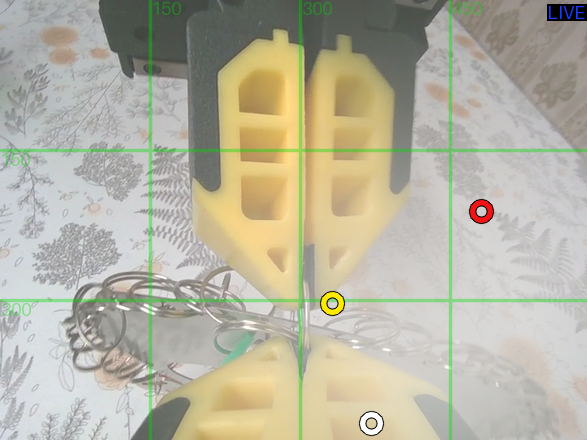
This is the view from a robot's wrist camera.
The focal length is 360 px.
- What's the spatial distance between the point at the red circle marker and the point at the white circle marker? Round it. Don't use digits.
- Thirty-nine centimetres.
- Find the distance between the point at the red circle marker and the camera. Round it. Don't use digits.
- Forty centimetres.
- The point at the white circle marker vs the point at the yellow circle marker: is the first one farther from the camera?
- No.
